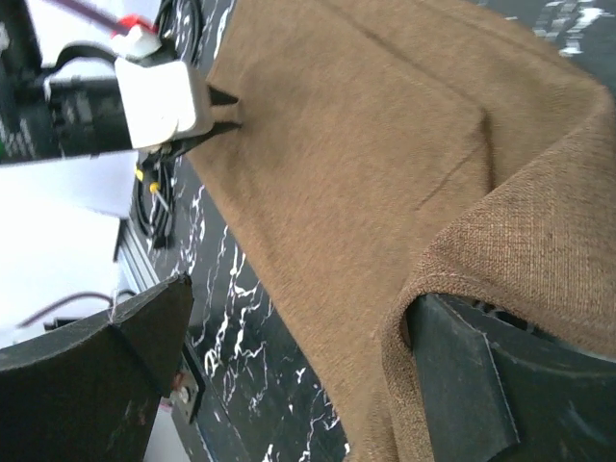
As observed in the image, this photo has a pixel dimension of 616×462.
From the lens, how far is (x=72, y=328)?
9.8 cm

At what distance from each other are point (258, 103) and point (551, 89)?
267 millimetres

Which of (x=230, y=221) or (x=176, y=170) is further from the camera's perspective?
(x=176, y=170)

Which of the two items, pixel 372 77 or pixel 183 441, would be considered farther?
pixel 183 441

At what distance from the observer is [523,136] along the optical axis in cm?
20.1

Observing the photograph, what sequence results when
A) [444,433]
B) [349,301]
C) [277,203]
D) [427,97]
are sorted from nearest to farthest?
[444,433] < [427,97] < [349,301] < [277,203]

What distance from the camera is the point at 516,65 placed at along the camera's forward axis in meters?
0.204

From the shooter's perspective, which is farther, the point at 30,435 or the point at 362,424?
the point at 362,424

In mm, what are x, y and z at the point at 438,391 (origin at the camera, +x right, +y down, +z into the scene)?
(35, 43, 110)

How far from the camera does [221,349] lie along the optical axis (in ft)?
1.483

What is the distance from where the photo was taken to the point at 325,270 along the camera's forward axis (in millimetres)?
315

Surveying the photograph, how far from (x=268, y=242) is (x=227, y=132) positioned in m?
0.145

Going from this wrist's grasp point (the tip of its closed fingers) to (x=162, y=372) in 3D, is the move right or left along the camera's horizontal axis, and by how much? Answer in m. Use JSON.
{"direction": "left", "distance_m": 0.038}

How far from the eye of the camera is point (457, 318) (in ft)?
0.326

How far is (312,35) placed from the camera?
333mm

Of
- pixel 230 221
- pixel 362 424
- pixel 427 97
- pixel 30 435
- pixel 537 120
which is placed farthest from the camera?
pixel 230 221

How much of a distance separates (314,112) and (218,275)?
0.220m

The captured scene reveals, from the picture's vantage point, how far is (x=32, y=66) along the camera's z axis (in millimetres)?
270

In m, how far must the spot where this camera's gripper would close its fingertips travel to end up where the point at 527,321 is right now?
0.086

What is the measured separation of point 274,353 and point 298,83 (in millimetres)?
233

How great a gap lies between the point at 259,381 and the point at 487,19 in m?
0.338

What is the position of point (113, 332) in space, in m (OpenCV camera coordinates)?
(-0.044, 0.023, 0.094)

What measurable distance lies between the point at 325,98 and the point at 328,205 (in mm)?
82

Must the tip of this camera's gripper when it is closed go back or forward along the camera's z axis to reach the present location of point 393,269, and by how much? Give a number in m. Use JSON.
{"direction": "forward", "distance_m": 0.115}

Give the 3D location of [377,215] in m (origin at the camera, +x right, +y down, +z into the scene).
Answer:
(0.046, -0.010, 0.275)

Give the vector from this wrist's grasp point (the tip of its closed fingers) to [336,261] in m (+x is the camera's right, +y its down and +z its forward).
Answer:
(0.025, 0.003, 0.157)

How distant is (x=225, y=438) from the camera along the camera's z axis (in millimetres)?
448
